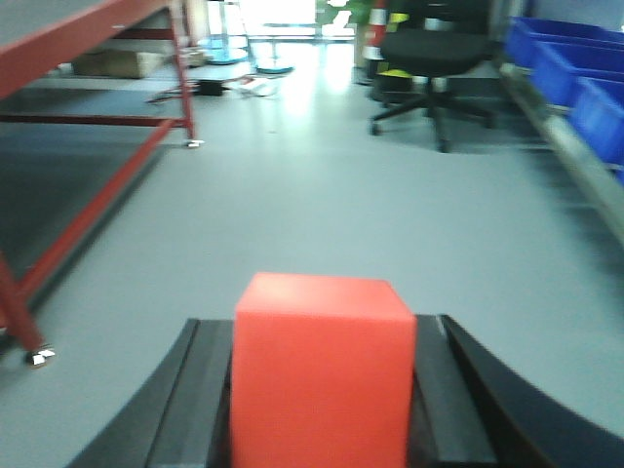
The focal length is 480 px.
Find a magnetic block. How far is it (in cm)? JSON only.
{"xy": [326, 345], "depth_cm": 8.0}
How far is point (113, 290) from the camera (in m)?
1.599
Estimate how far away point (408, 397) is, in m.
0.074
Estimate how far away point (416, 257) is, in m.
1.634
